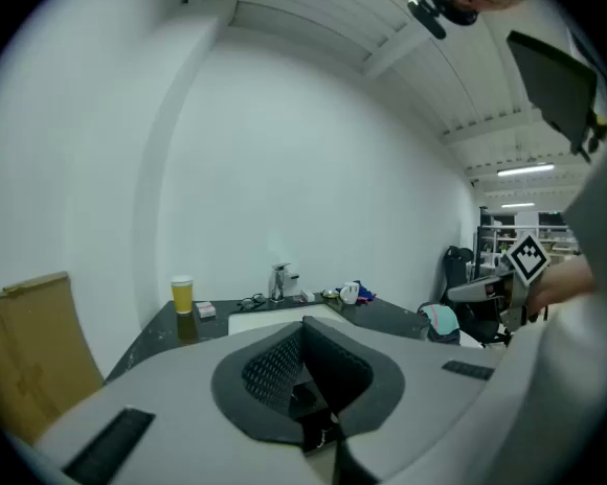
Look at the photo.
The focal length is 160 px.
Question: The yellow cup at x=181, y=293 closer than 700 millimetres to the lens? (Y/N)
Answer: Y.

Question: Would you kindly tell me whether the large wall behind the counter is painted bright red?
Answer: No, the wall is white.

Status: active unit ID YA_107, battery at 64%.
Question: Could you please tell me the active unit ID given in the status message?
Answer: The active unit ID is YA_107.

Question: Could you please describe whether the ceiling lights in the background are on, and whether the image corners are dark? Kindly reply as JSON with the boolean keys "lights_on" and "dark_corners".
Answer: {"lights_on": true, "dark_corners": true}

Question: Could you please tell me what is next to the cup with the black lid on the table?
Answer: The cup's lid is white, not black.

